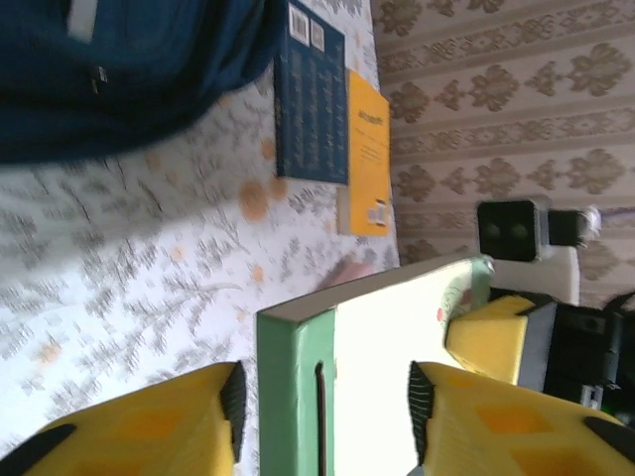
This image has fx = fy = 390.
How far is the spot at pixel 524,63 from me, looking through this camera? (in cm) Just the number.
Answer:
56.9
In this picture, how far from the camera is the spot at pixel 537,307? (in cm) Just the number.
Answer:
19.9
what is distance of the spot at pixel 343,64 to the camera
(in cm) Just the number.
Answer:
47.1
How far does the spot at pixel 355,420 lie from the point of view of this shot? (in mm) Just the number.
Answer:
136
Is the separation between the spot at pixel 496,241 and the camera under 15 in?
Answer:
Yes.
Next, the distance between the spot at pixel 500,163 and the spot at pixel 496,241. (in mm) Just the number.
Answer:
432
